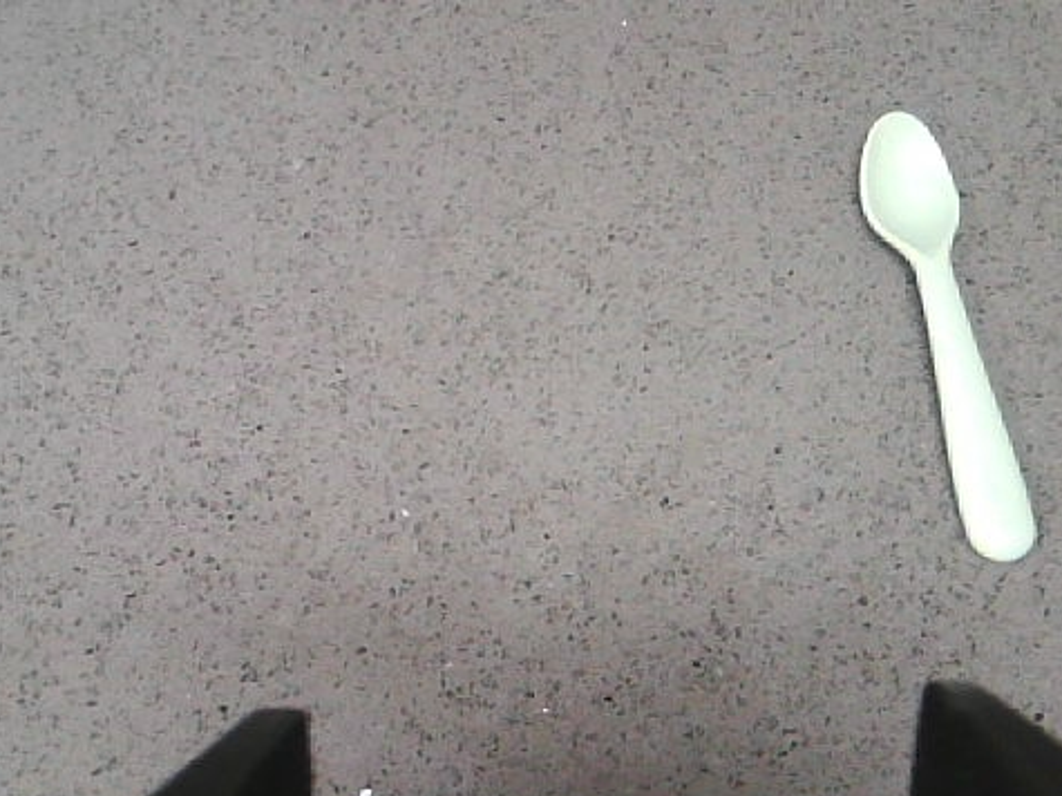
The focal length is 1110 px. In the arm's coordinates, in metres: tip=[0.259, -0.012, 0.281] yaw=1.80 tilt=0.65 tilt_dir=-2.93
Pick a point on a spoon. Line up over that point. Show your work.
Spoon: at (908, 188)
Where the gripper would land: (581, 788)
Offset right in the image ≈ 0.108 m
Offset up in the image ≈ 0.196 m
Image right, in the arm's axes = (cos(yaw), sin(yaw)) = (cos(1.80), sin(1.80)) = (-0.227, 0.974)
Image up, in the arm's axes = (-sin(yaw), cos(yaw)) = (-0.974, -0.227)
Move = offset right * image right + offset up * image up = 0.108 * (-0.227, 0.974) + 0.196 * (-0.974, -0.227) = (-0.215, 0.061) m
Goal = tip + move = (0.259, -0.012) + (-0.215, 0.061) = (0.044, 0.049) m
Distance to move = sqrt((-0.215)^2 + 0.061^2) = 0.223 m
Lined up before the move (within 0.02 m)? 0.223 >= 0.02, so no
